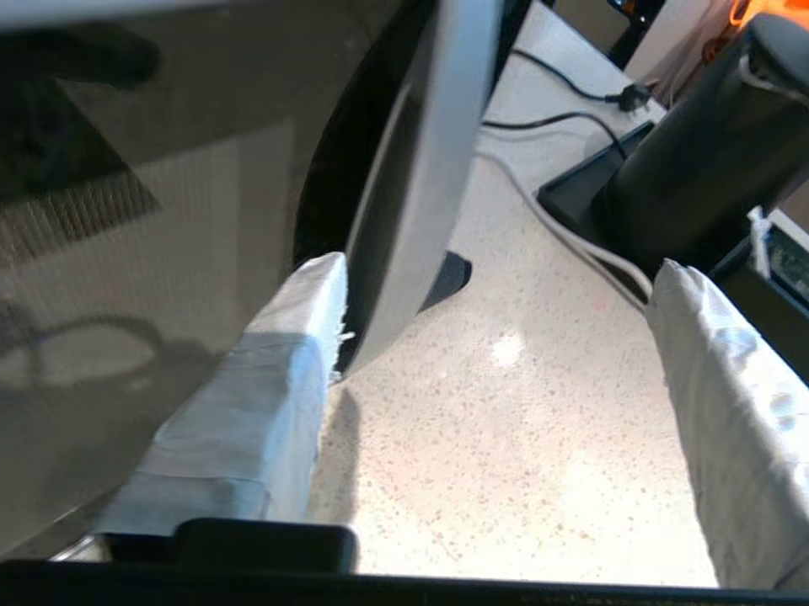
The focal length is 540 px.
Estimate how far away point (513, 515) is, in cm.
34.7
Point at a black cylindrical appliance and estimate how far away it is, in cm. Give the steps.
Position in the image: (731, 126)
Opposite edges: (686, 95), (777, 199)
Size in the image = √((777 - 686)² + (199 - 95)²) = 138 px
True size ≈ 10.7 cm
Depth = focal length × true size / size in the image = 540 × 10.7 / 138 = 41.9 cm
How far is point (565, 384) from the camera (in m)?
0.42
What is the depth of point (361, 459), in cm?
34.2
